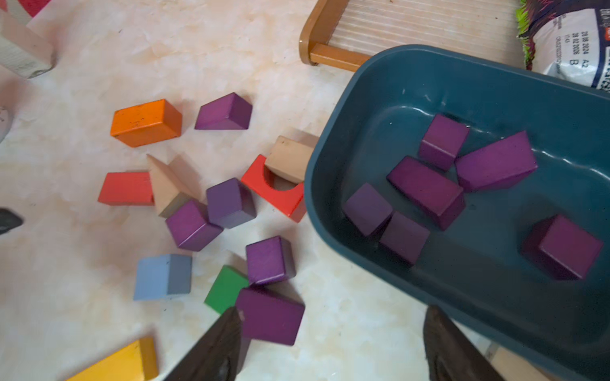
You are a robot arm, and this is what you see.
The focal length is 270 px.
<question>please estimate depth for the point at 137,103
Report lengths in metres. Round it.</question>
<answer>Around 0.34m.</answer>
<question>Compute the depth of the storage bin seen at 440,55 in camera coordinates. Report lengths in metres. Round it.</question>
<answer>Depth: 0.19m.</answer>
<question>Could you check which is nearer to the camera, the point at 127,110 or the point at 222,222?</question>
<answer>The point at 222,222 is the nearer one.</answer>
